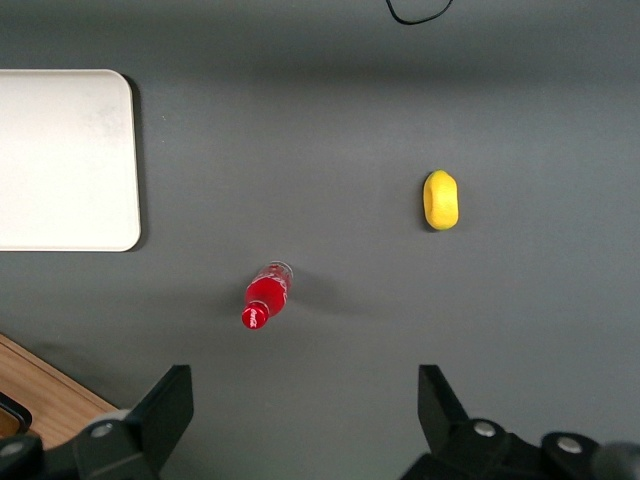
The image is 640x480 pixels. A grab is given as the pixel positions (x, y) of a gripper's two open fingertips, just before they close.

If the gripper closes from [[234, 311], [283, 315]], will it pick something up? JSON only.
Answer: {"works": true}

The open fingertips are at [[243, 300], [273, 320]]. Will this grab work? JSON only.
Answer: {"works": true}

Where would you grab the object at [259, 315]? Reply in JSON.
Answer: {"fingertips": [[240, 298], [277, 318]]}

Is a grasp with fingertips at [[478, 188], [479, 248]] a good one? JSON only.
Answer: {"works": false, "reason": "misses"}

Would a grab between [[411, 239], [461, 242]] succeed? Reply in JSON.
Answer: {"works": false, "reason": "misses"}

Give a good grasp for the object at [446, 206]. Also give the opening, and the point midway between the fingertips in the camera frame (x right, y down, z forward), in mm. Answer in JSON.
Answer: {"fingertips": [[418, 201], [458, 198]], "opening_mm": 60, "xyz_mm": [166, -59, 564]}

